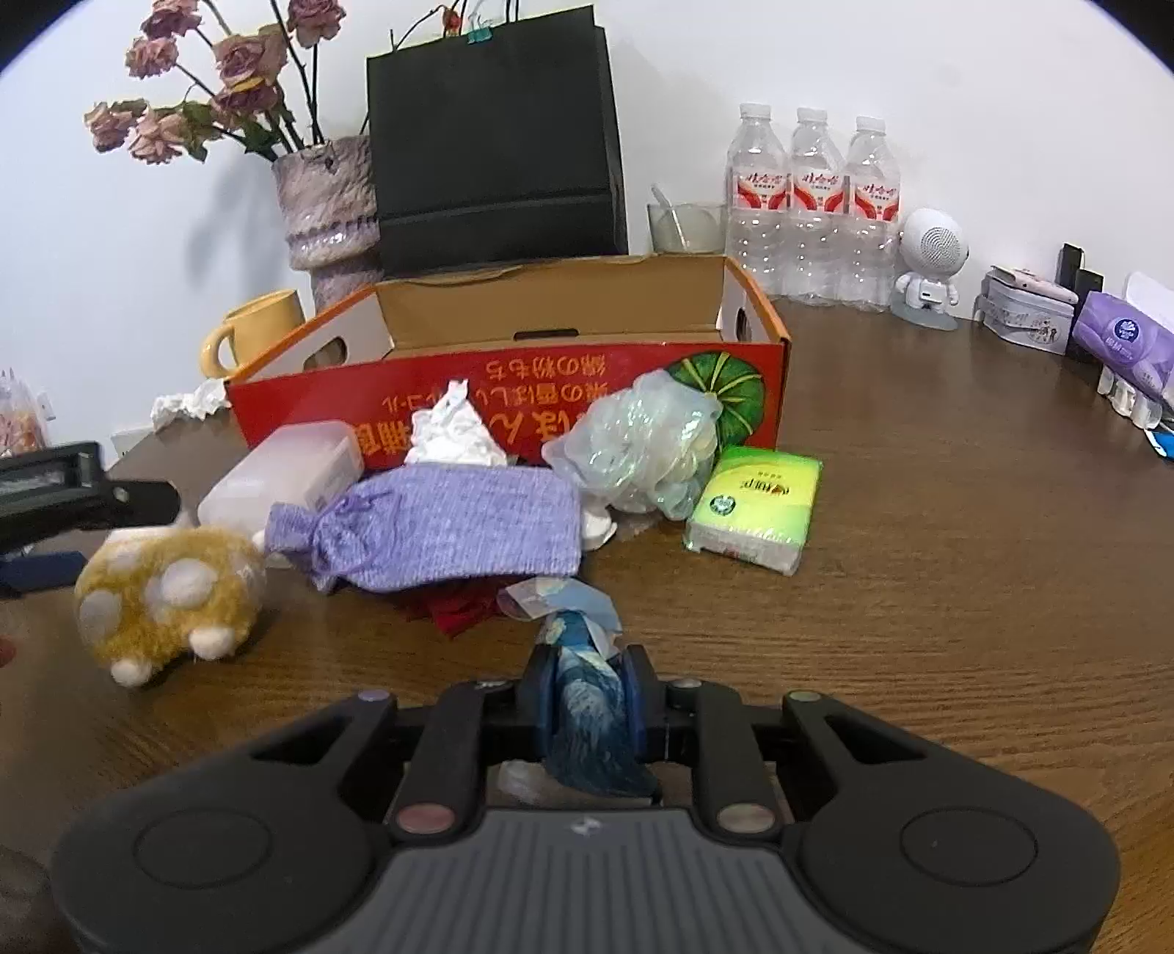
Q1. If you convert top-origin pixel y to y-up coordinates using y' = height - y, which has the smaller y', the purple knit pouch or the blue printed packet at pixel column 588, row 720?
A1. the blue printed packet

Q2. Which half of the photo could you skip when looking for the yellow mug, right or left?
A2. right

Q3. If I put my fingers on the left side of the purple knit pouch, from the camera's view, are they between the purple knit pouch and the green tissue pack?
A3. no

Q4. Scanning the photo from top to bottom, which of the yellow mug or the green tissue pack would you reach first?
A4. the yellow mug

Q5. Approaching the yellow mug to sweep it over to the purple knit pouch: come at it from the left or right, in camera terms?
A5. left

